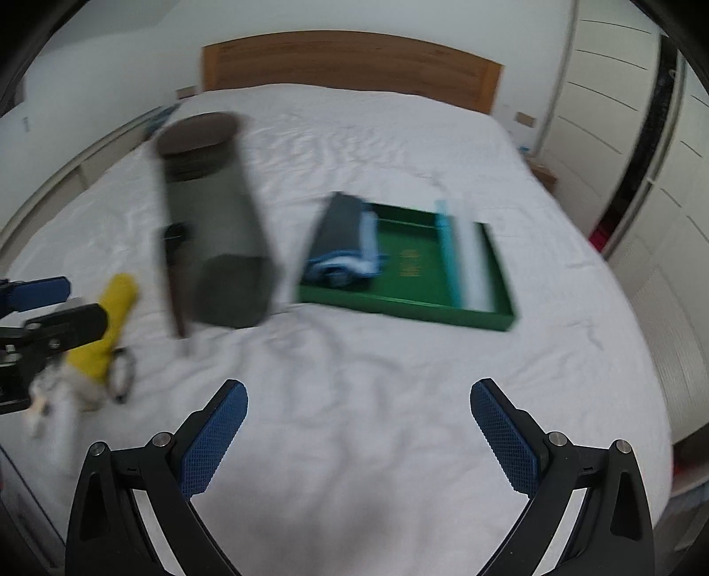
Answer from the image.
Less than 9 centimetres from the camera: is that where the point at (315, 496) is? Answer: No
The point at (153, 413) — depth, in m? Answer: It's roughly 0.213 metres from the lens.
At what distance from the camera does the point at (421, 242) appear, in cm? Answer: It's roughly 46.1 centimetres from the lens.
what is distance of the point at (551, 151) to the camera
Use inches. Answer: I'd say 50.8 inches.
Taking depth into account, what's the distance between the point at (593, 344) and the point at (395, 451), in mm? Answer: I'd say 400 millimetres.
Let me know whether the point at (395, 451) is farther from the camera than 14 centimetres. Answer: Yes
